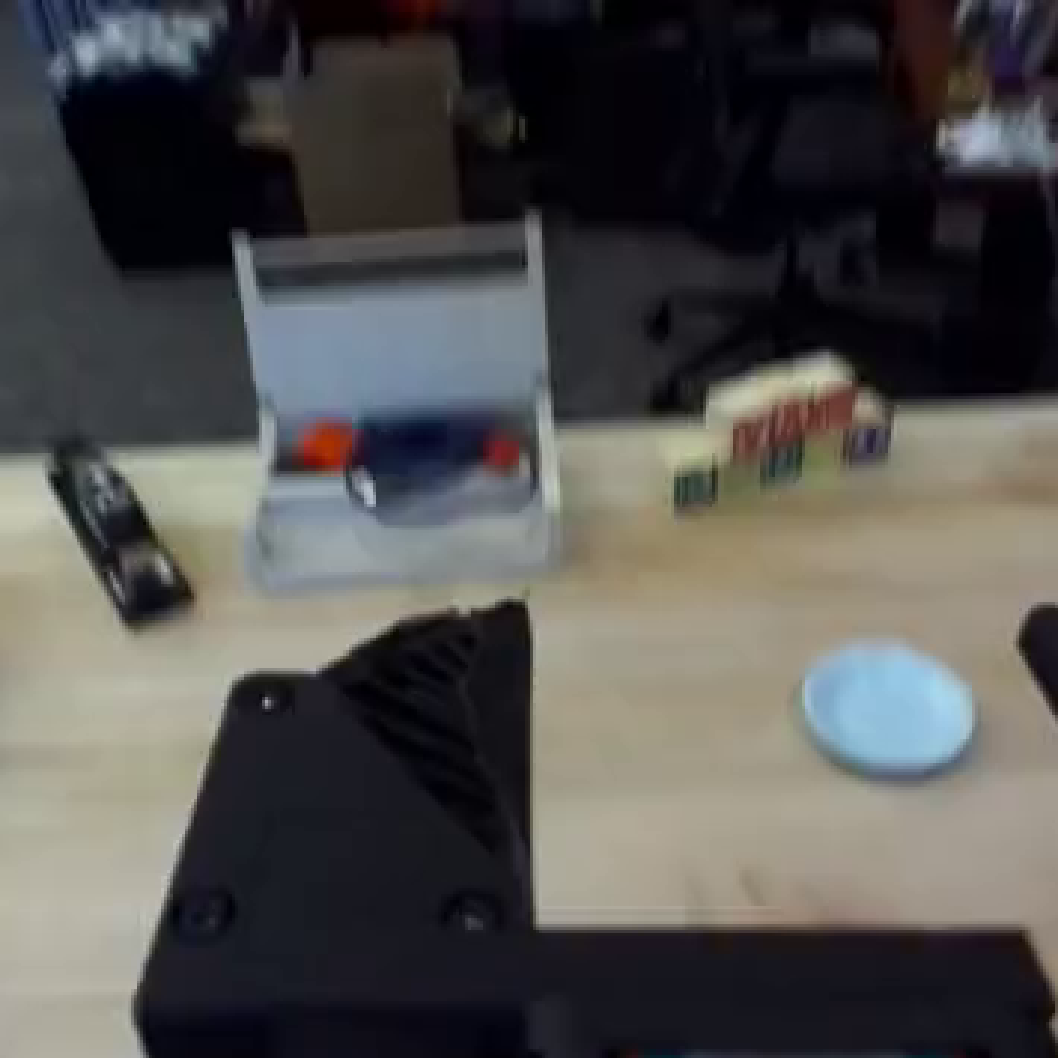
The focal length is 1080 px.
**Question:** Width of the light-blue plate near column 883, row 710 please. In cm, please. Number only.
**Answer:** 8.2

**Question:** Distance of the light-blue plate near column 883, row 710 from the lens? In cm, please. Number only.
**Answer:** 52.7

